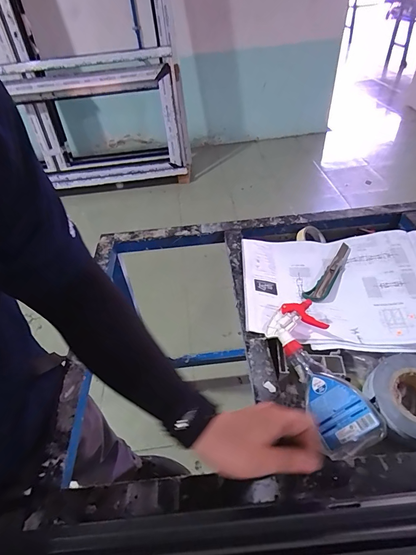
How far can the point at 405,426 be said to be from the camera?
0.515 m

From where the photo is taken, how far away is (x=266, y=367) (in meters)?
0.576

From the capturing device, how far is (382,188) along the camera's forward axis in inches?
98.26

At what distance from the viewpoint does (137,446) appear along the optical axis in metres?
1.253

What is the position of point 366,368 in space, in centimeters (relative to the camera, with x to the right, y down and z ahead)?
(30.1, 17.3, 62.5)

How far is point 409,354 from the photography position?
0.617 m

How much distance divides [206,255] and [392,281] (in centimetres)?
138.7

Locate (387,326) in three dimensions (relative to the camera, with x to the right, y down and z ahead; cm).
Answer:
(36.0, 9.8, 66.2)

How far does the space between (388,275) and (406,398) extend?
271 mm

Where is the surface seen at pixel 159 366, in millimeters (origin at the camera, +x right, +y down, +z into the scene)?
(-59, 110, 406)

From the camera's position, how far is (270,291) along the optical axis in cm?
72.3

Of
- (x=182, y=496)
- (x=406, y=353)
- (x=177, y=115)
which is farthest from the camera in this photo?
(x=177, y=115)

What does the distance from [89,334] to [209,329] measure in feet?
4.559

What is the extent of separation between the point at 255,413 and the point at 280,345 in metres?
0.267

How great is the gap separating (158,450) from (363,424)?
96.5 centimetres

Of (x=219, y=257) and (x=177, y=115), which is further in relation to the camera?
(x=177, y=115)

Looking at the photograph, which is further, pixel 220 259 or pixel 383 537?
pixel 220 259

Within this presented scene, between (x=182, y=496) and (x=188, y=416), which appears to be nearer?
(x=188, y=416)

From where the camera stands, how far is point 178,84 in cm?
255.4

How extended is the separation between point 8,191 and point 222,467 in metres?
0.329

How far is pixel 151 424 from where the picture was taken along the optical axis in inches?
50.66

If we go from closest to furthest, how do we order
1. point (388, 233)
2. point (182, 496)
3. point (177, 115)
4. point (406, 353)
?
point (182, 496) → point (406, 353) → point (388, 233) → point (177, 115)

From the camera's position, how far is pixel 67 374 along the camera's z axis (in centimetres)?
59.7
